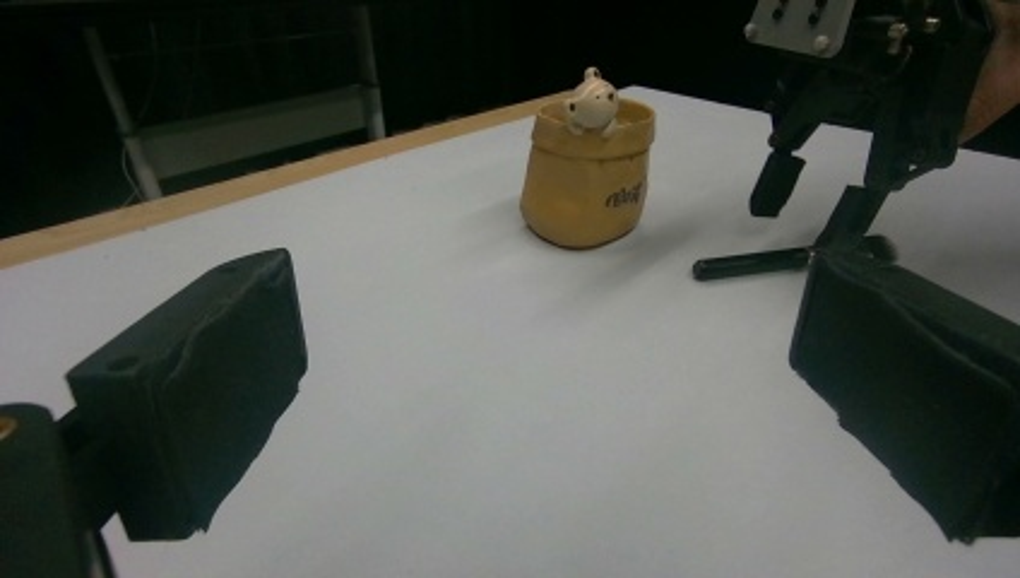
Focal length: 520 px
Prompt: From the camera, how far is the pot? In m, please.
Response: 0.314

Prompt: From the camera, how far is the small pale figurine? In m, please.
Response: 0.283

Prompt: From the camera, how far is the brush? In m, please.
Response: 0.313

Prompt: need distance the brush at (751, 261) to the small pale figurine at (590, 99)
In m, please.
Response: 0.137

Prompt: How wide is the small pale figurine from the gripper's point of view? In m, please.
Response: 0.027

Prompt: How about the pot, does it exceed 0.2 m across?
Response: no

